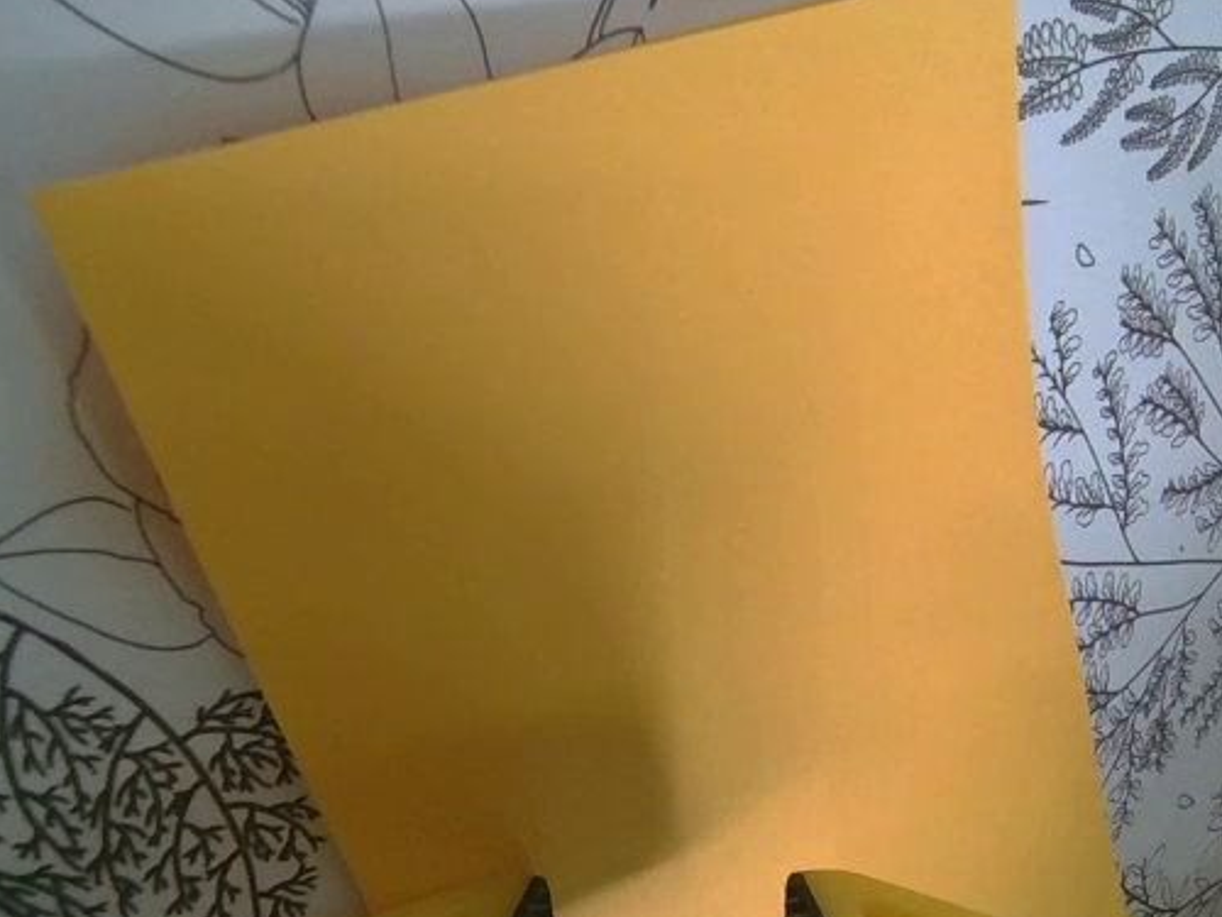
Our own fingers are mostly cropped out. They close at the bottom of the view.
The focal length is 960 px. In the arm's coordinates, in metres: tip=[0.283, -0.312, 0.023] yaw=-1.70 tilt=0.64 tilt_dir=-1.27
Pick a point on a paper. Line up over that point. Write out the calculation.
Paper: at (592, 465)
Going straight down, the gripper lands at: (632, 884)
Offset right in the image ≈ -0.004 m
Offset up in the image ≈ 0.044 m
Image right, in the arm's axes = (cos(yaw), sin(yaw)) = (cos(-1.70), sin(-1.70)) = (-0.129, -0.992)
Image up, in the arm's axes = (-sin(yaw), cos(yaw)) = (0.992, -0.129)
Move = offset right × image right + offset up × image up = -0.004 × (-0.129, -0.992) + 0.044 × (0.992, -0.129) = (0.044, -0.002) m
Target = tip + move = (0.283, -0.312) + (0.044, -0.002) = (0.327, -0.314) m
Distance to move = √(0.044² + (-0.002)²) = 0.044 m
Lined up before moving (within 0.02 m)? 0.044 ≥ 0.02, so no
